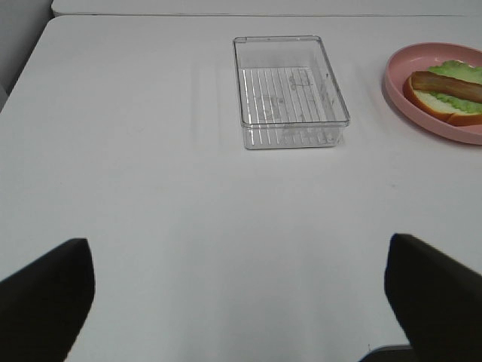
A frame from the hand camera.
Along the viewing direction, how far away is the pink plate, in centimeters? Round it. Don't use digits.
sixty centimetres

